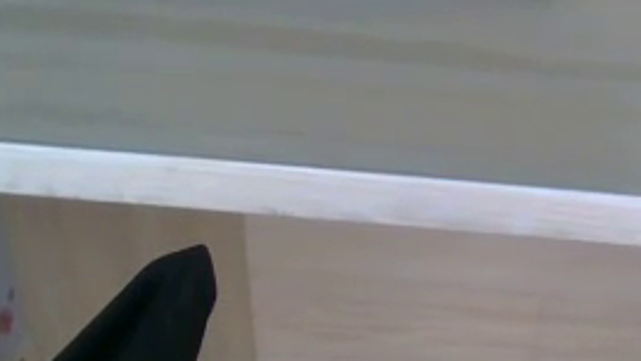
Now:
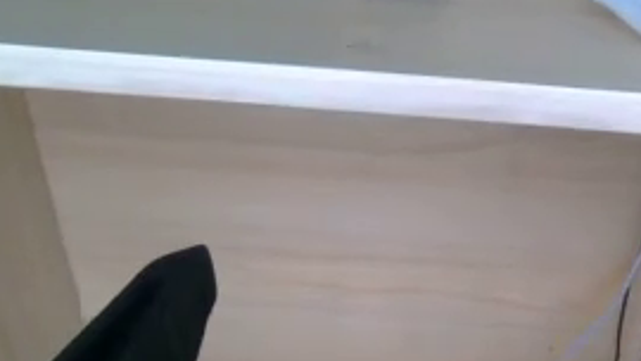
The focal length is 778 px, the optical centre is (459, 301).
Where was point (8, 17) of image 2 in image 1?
[600, 146]
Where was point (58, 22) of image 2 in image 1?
out of view
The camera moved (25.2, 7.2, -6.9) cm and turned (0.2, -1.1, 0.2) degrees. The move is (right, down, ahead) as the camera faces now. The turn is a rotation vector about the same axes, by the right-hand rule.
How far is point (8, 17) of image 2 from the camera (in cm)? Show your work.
Same point in image 1: (600, 146)
Lens distortion: too large to triangulate
Depth by eye ≈ 33.7 cm
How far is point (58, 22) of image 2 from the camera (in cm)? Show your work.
Same point in image 1: out of view, so can't triangulate
Depth by eye ≈ 33.5 cm
